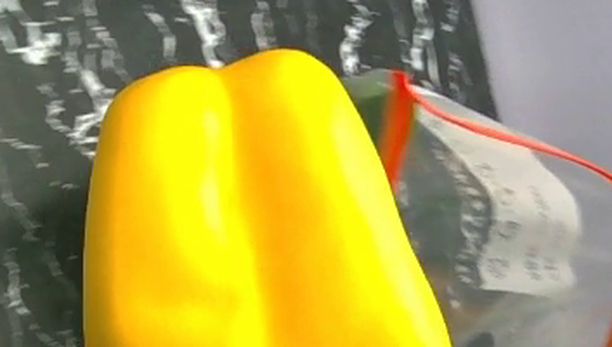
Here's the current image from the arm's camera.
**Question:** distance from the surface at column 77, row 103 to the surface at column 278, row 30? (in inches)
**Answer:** Approx. 7.4 in.

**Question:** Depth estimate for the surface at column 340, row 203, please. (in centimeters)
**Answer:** Approx. 11.8 cm.

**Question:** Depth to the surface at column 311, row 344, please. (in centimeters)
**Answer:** Approx. 11.2 cm.

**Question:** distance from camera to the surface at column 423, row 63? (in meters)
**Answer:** Approx. 0.714 m.

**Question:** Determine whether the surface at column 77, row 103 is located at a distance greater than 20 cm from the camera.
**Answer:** Yes.

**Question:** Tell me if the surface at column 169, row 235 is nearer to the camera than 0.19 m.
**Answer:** Yes.

